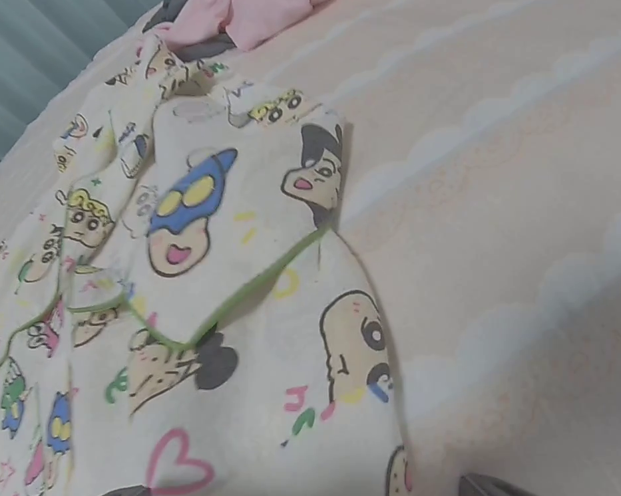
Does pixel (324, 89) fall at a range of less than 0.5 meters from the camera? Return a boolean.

true

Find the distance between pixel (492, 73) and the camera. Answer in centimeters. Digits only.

15.5

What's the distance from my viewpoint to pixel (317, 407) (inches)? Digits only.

3.4

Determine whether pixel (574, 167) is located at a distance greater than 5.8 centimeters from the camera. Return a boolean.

true

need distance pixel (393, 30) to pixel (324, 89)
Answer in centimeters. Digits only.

7.1

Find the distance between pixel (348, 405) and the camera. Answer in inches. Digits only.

3.3

